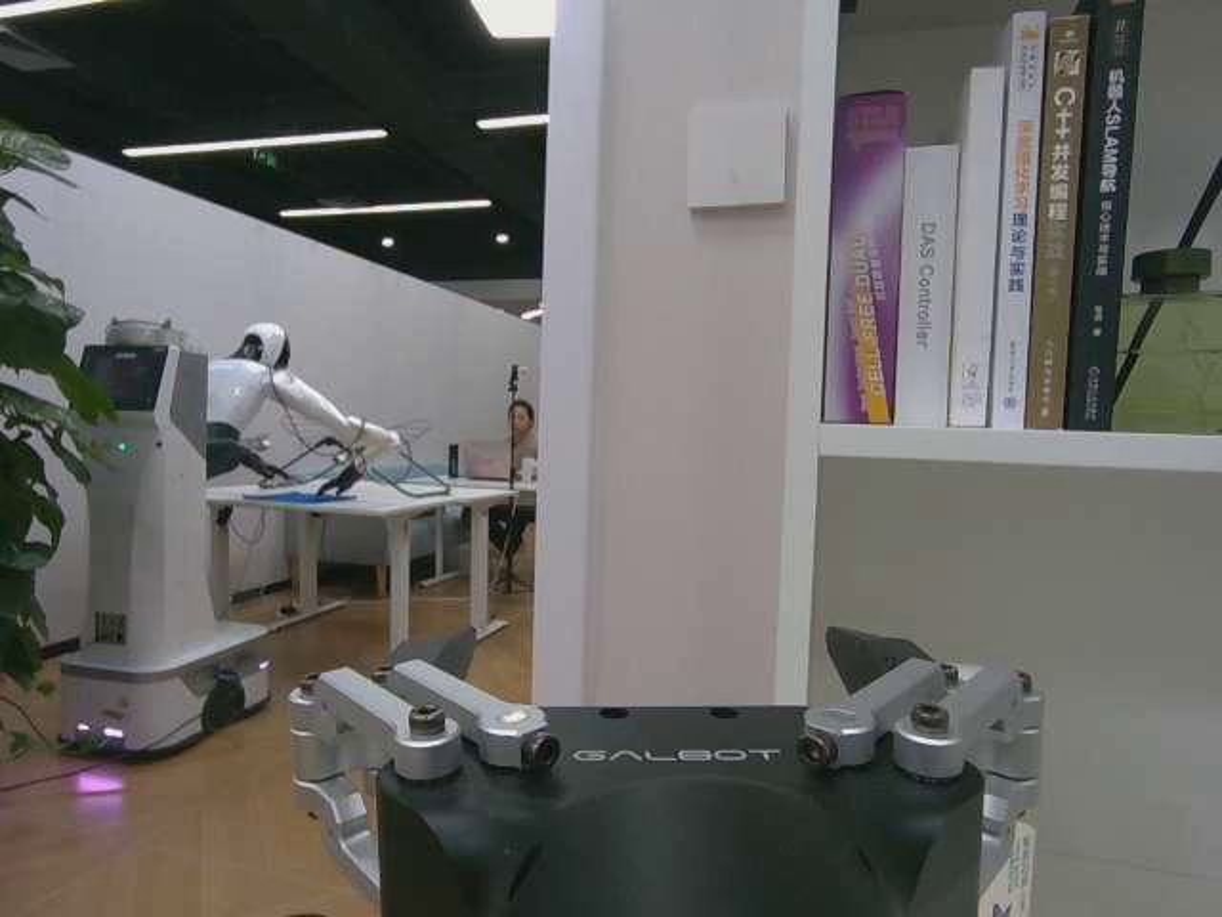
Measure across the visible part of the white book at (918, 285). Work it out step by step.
Real size ~ 3.0 cm
Edge pixels: (899, 284), (951, 287)
Apparent size = sqrt((951 - 899)**2 + (287 - 284)**2) = 52 px
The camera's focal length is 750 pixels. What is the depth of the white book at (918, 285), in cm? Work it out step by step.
Distance from the camera = focal length * real size / apparent size = 750 * 3.0 / 52 = 43.3 cm
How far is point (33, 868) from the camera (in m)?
1.768
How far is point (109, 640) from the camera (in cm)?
230.1
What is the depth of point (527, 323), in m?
6.737
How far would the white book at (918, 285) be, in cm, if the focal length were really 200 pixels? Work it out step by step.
Distance from the camera = focal length * real size / apparent size = 200 * 3.0 / 52 = 11.5 cm
